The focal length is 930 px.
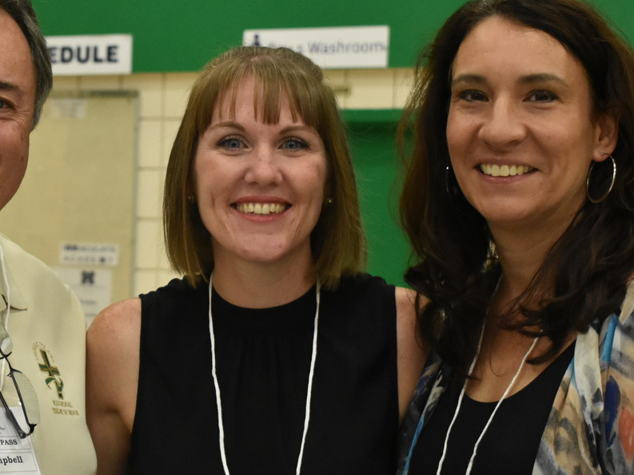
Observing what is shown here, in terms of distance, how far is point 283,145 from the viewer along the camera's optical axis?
1959mm

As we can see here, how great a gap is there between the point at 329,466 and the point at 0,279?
76cm

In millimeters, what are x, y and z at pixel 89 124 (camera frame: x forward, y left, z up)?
(4290, 1071, 536)

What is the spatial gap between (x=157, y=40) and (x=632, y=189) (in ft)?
9.40

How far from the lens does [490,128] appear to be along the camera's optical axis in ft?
5.79

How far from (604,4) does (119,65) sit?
210 centimetres

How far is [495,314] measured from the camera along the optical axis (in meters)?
1.95

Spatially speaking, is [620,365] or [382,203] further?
[382,203]

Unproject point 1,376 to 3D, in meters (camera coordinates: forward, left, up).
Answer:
(1.68, 0.59, -0.26)

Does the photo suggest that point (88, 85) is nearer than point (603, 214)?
No

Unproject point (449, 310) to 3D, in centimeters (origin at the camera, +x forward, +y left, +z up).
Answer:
(197, -28, -15)

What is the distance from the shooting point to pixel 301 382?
195cm

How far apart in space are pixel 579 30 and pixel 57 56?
10.1 ft

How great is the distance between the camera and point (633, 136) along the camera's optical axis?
1781 millimetres

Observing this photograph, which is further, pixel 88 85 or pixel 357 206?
pixel 88 85

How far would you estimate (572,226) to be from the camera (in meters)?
1.83

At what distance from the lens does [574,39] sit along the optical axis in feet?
5.75

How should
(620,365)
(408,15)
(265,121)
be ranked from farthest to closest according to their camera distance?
(408,15) > (265,121) > (620,365)

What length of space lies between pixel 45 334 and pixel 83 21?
106 inches

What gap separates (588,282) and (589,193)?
0.70 feet

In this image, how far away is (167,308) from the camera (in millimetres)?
2072

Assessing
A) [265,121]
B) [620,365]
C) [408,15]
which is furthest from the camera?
[408,15]

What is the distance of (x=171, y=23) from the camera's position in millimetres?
4180
